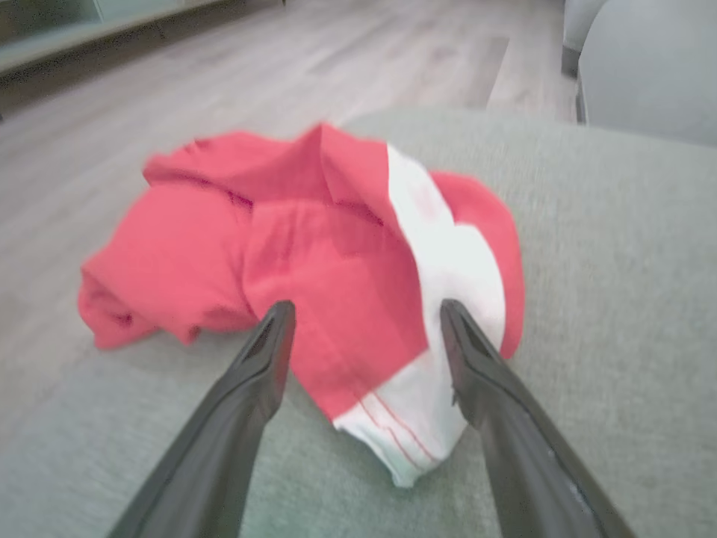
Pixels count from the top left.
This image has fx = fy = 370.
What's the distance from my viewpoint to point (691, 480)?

around 9.7 centimeters

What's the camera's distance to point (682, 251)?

around 16.3 centimeters

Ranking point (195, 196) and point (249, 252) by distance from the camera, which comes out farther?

point (195, 196)

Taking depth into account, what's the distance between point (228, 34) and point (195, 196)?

around 215.9 centimeters

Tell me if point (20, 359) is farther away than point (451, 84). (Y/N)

N

